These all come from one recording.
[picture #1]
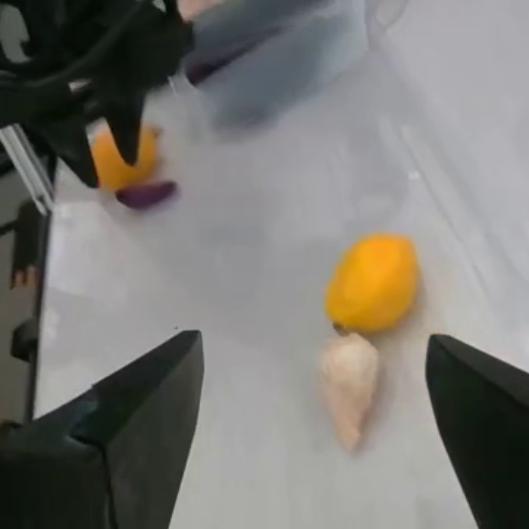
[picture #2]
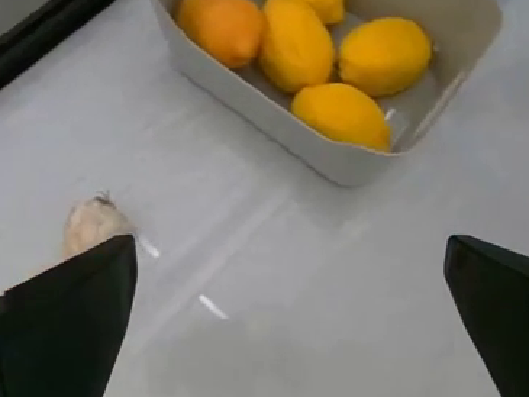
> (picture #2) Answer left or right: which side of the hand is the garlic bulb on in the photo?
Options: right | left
left
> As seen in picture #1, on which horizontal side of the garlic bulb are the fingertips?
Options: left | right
left
